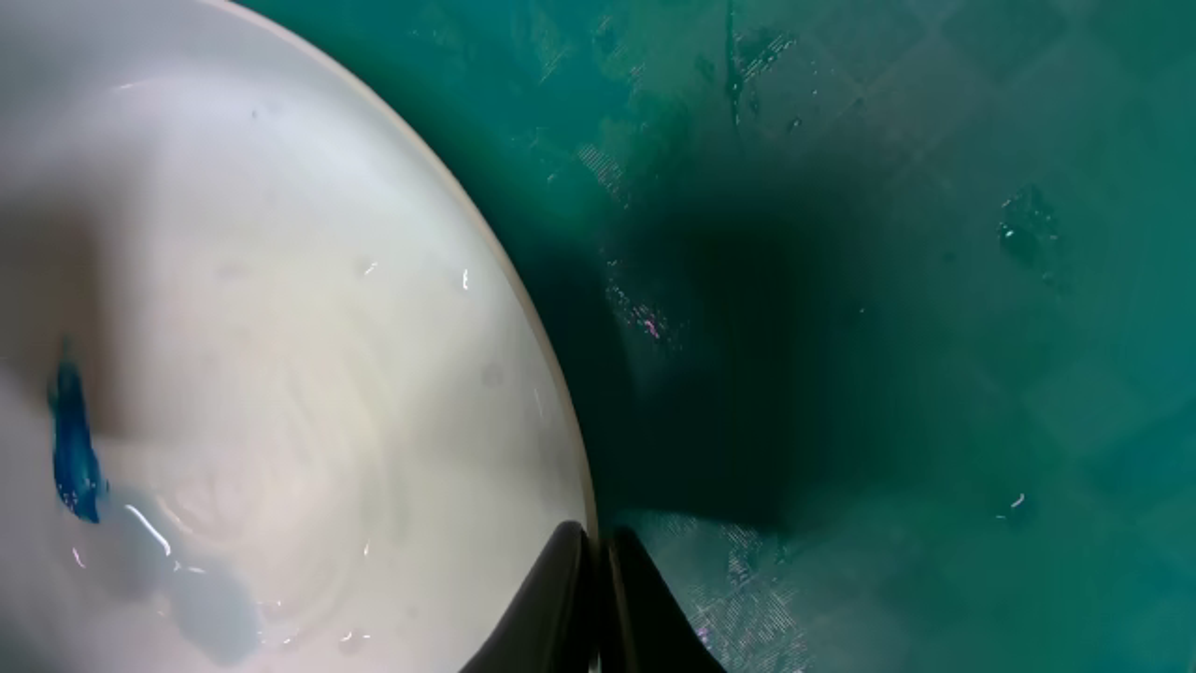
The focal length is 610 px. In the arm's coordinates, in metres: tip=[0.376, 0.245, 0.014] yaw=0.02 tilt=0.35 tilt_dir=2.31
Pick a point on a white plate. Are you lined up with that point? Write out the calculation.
White plate: pixel (281, 337)
Where the gripper would land: (613, 511)
Error right in the image ≈ -0.067 m
Error up in the image ≈ 0.029 m
Image right, in the arm's axes = (cos(yaw), sin(yaw)) = (cos(0.02), sin(0.02)) = (1.000, 0.020)
Image up, in the arm's axes = (-sin(yaw), cos(yaw)) = (-0.020, 1.000)
Move = error right × image right + error up × image up = -0.067 × (1.000, 0.020) + 0.029 × (-0.020, 1.000) = (-0.068, 0.028) m
Goal = tip + move = (0.376, 0.245) + (-0.068, 0.028) = (0.308, 0.273) m
Length of the move = √((-0.068)² + 0.028²) = 0.074 m
Lined up (within 0.02 m)? 0.074 ≥ 0.02, so no
